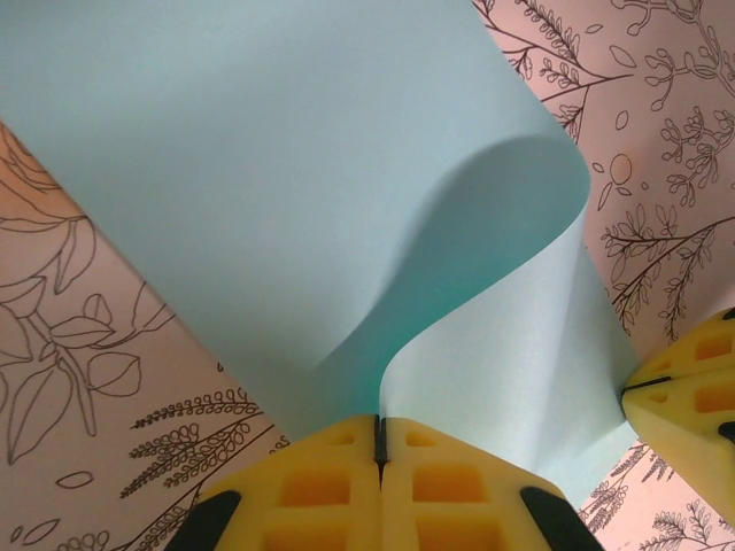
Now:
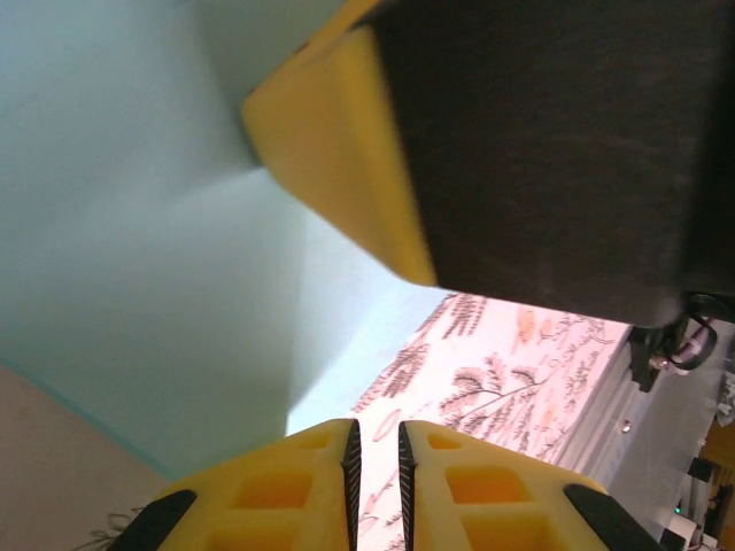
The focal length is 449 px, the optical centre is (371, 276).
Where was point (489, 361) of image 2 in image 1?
[692, 507]
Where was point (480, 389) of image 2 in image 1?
[683, 536]
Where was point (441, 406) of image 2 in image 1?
[641, 548]
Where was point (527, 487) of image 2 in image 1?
on the gripper
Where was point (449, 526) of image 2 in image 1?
on the gripper
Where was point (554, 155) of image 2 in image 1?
out of view
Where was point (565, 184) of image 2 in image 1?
out of view
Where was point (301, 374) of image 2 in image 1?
hidden
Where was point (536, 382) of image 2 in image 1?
out of view
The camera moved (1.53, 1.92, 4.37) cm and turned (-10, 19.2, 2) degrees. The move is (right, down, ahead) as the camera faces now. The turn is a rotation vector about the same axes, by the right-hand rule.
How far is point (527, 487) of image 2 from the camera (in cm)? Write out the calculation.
Same point in image 1: it moves with the camera, so can't triangulate
Depth ≈ 6.4 cm
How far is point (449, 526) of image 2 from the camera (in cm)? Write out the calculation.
Same point in image 1: it moves with the camera, so can't triangulate
Depth ≈ 5.5 cm
